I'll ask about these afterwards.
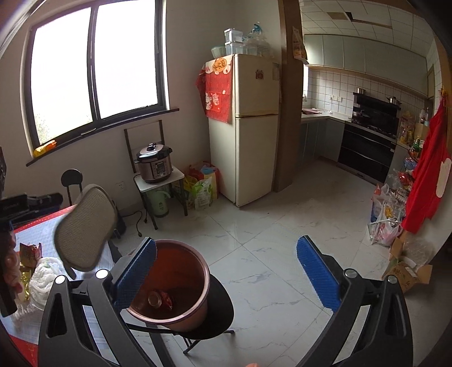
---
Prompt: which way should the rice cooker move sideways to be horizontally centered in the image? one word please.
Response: Right

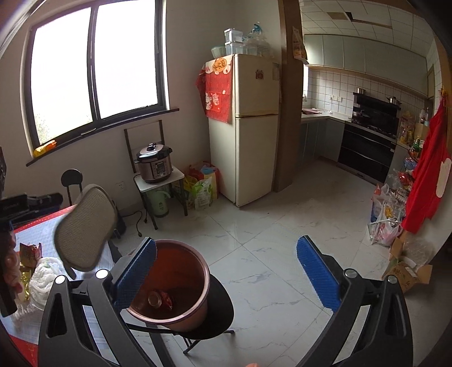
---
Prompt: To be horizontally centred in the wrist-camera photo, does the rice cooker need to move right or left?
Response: Right

